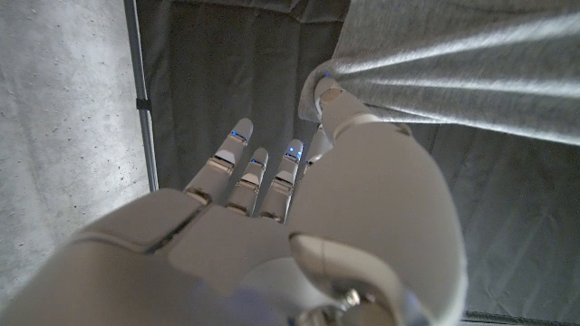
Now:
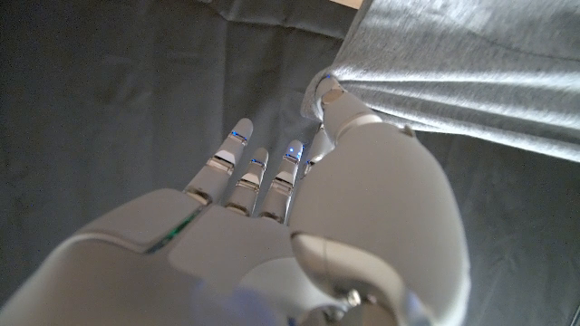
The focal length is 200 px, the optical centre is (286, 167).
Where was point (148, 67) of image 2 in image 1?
[250, 60]
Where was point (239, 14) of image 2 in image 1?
[309, 17]
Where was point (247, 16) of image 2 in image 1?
[314, 18]
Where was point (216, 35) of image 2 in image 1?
[293, 34]
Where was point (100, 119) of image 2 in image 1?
[222, 96]
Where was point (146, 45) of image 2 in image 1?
[250, 46]
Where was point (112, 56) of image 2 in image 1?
[231, 55]
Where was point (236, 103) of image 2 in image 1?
[305, 80]
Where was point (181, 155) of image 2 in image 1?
[268, 118]
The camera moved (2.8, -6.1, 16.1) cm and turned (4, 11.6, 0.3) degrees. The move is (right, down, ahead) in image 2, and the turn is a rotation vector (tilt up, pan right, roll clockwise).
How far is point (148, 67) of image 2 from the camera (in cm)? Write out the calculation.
Same point in image 1: (250, 60)
Lens distortion: small, but non-square pixels can throw off triangulation
Estimated depth: about 30.1 cm
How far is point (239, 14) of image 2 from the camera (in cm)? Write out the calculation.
Same point in image 1: (309, 17)
Lens distortion: small, but non-square pixels can throw off triangulation
Estimated depth: about 30.7 cm
